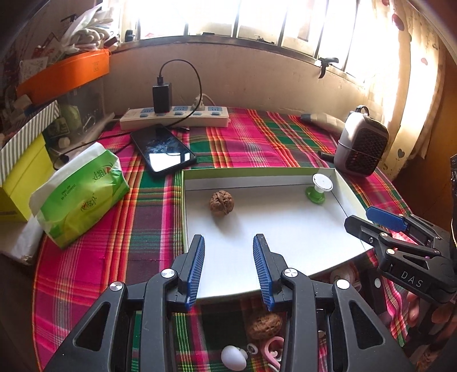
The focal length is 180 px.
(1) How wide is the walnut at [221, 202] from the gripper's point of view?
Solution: 2.7 centimeters
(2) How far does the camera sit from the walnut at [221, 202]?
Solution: 19.0 centimeters
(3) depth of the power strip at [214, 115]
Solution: 35.5 centimeters
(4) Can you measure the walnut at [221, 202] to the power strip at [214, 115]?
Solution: 24.5 centimeters
